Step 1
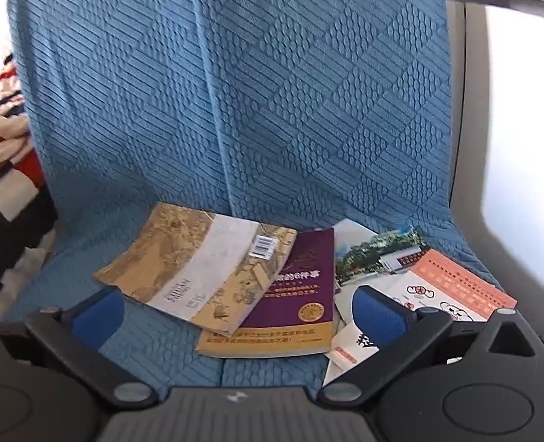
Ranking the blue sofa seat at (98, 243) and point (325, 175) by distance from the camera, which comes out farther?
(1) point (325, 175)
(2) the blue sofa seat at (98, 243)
2
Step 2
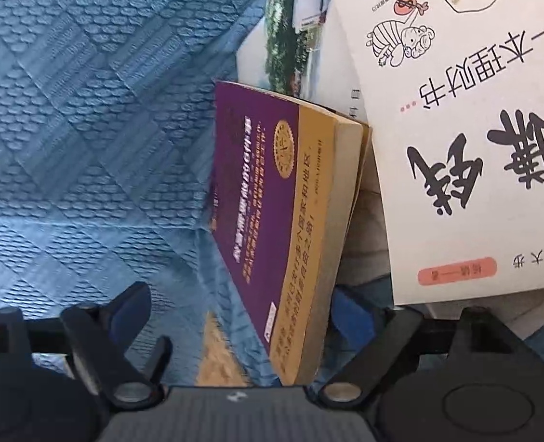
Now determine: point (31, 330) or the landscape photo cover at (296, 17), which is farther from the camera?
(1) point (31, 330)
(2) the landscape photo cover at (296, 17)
2
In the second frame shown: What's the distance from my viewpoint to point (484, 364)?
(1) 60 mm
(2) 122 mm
1
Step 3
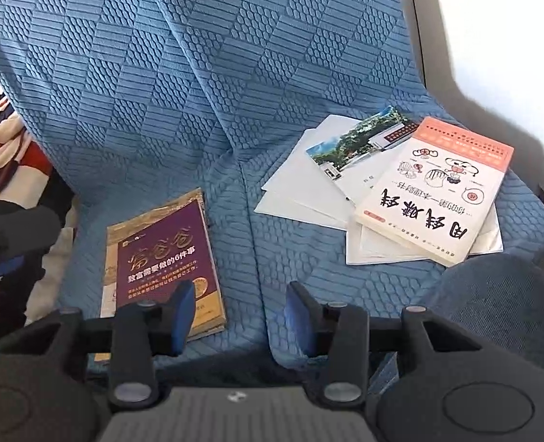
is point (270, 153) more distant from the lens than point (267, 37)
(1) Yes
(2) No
1
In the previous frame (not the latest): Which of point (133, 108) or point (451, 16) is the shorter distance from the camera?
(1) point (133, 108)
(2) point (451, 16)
2
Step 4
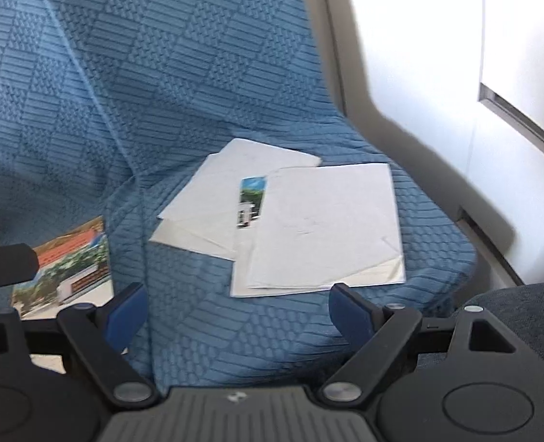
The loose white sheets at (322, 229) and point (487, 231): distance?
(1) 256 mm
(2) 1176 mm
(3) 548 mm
1
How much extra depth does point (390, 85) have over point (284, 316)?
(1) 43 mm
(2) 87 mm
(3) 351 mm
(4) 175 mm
4
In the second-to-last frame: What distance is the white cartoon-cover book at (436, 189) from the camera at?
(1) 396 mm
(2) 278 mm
1
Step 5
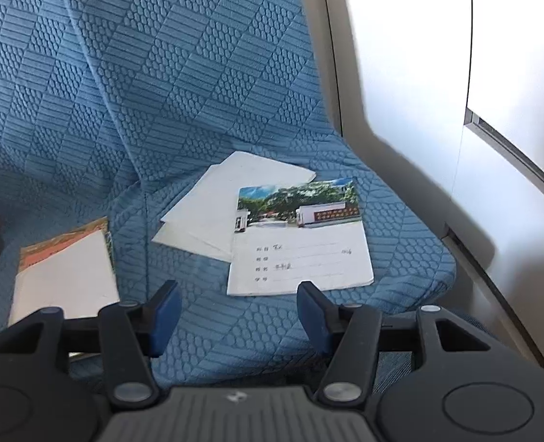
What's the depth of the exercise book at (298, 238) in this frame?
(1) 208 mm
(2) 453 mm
2
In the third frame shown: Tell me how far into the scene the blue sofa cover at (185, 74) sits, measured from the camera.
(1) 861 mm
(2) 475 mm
2
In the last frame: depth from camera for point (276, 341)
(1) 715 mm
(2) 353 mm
2
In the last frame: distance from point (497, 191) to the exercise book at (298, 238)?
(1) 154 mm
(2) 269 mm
2
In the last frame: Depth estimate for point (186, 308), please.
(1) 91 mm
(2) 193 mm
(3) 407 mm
3
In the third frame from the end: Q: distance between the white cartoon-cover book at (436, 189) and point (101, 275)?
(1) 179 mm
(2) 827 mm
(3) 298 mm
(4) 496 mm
4
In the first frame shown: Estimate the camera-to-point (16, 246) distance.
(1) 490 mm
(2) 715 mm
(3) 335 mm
1
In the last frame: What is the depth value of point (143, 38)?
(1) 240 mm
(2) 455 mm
2
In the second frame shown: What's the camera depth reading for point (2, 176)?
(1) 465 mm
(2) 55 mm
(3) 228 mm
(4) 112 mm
3
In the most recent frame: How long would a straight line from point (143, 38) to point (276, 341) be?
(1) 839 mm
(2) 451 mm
2
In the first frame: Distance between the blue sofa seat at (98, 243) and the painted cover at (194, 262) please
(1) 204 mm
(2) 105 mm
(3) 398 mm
1
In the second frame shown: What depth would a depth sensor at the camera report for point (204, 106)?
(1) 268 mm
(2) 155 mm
1
